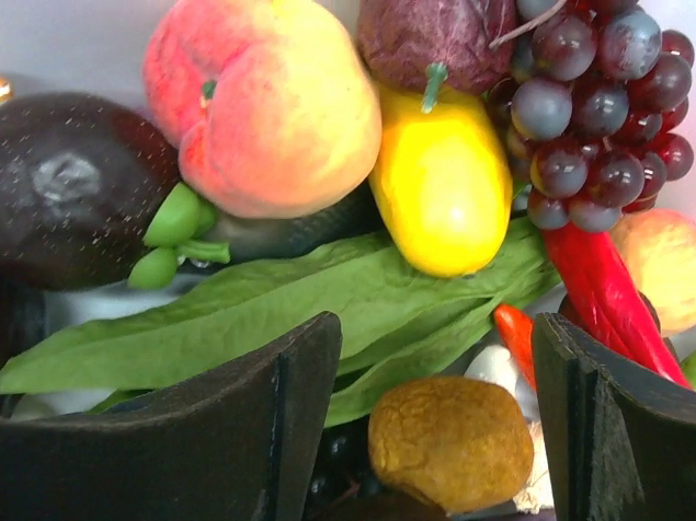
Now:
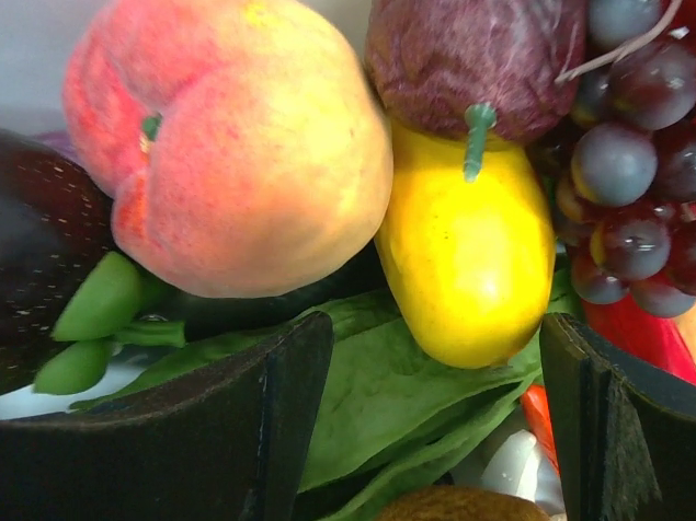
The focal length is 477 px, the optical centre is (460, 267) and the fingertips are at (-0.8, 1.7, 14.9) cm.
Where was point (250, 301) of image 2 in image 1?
[278, 225]
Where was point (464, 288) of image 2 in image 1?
[437, 211]
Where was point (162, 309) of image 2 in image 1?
[214, 229]
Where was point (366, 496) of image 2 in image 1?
[368, 381]
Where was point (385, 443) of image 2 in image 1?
[381, 334]
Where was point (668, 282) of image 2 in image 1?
[591, 200]
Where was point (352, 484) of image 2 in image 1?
[357, 369]
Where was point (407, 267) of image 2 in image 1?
[394, 197]
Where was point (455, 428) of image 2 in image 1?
[438, 329]
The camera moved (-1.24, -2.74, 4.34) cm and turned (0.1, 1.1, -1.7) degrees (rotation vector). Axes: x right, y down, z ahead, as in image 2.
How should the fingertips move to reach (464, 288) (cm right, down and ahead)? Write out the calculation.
Same point in image 1: (437, 211)
Lens distortion: small
Corrected for the turn = (437, 211) rotated by (-0.1, -1.1, 1.7) degrees = (429, 211)
Disparity in y = 211 − 288 = -77 px
Pixels from centre = 211 − 267 = -56 px
Depth = (focal length × move down − pixels from centre × move ahead) / disparity = (477 × (-2.74) − (-56) × 4.34) / (-77) = (-1306.98 − (-243.04)) / (-77) = -1063.94 / (-77) = 13.8 cm
Right of the camera = (x − centre x) × depth / focal length = (464 − 460) × 13.8 / 477 = 0.1 cm
Down from the camera = (y − centre y) × depth / focal length = (288 − 267) × 13.8 / 477 = 0.6 cm
From the fingertips = (right, down, depth) − fingertips = (0.1, 0.6, 13.8) − (-0.8, 1.7, 14.9) = (0.9, -1.1, -1.1) cm
Would the fingertips close on that exact spot? maybe
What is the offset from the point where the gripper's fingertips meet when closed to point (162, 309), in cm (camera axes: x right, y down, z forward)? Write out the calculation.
Same point in image 1: (214, 229)
Lens distortion: small
Corrected for the turn = (214, 229) rotated by (-0.1, -1.1, 1.7) degrees = (204, 222)
Disparity in y = 222 − 309 = -87 px
Pixels from centre = 222 − 267 = -45 px
Depth = (focal length × move down − pixels from centre × move ahead) / disparity = (477 × (-2.74) − (-45) × 4.34) / (-87) = (-1306.98 − (-195.3)) / (-87) = -1111.68 / (-87) = 12.8 cm
Right of the camera = (x − centre x) × depth / focal length = (162 − 460) × 12.8 / 477 = -8.0 cm
Down from the camera = (y − centre y) × depth / focal length = (309 − 267) × 12.8 / 477 = 1.1 cm
From the fingertips = (right, down, depth) − fingertips = (-8.0, 1.1, 12.8) − (-0.8, 1.7, 14.9) = (-7.2, -0.6, -2.1) cm
Would the fingertips close on that exact spot? no
